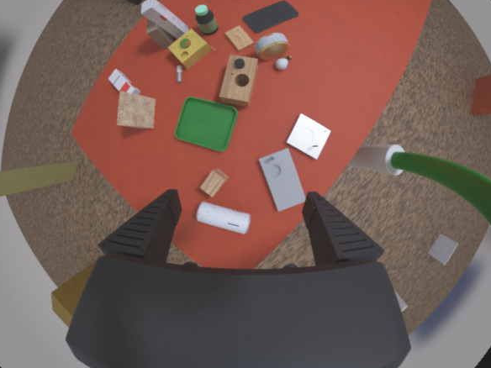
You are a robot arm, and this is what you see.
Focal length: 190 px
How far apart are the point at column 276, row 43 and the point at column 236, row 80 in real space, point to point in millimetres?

About 133 millimetres.

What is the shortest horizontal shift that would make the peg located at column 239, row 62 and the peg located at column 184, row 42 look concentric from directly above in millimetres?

About 171 millimetres.

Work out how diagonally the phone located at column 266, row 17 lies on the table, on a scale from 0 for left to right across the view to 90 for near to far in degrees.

About 31°.

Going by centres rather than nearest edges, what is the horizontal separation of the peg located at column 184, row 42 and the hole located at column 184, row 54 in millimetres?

About 35 millimetres.

